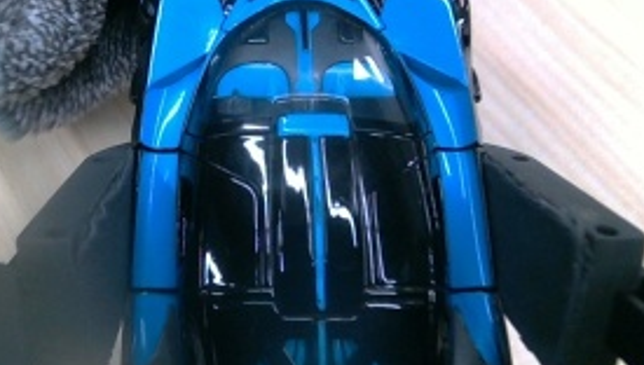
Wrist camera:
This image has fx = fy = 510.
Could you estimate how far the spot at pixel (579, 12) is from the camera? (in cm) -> 18.0 cm
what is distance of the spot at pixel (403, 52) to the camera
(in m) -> 0.088 m
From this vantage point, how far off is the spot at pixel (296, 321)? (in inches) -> 3.0 in
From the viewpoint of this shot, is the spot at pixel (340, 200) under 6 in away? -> yes
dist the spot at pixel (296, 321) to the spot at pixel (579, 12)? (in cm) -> 15.8 cm
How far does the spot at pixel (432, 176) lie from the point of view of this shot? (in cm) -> 8.4 cm
